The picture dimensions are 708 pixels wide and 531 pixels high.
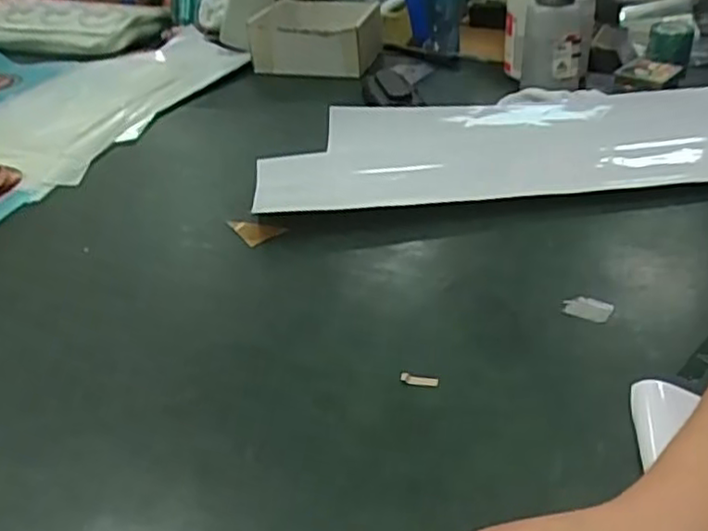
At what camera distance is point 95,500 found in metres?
0.343

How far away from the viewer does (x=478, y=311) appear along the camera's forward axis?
1.438ft

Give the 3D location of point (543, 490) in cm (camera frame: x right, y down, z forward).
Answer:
(9.3, 11.0, 32.1)

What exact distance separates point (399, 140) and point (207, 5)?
425 mm

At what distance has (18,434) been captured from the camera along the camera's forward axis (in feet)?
1.276

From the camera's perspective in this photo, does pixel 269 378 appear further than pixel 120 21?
No

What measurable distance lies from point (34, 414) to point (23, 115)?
0.438 metres

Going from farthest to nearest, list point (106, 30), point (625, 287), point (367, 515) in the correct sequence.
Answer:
point (106, 30) → point (625, 287) → point (367, 515)

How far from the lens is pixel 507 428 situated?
1.159 ft

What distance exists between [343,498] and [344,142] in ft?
1.274

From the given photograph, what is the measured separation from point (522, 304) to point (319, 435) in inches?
6.57

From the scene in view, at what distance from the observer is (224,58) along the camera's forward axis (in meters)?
0.903

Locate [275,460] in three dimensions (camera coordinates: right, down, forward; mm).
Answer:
(-39, 99, 346)

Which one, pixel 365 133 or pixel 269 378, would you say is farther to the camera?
pixel 365 133

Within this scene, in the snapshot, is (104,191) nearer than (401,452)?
No

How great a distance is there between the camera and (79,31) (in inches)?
36.87

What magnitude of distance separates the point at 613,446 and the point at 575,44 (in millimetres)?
462

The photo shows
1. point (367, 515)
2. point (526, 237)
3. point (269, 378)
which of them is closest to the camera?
point (367, 515)

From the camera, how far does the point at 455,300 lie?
0.448 m

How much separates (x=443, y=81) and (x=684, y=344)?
0.512 metres

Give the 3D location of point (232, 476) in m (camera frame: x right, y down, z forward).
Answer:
(-0.059, 0.104, 0.338)

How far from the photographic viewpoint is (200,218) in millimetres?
564

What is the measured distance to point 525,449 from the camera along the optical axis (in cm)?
34.0
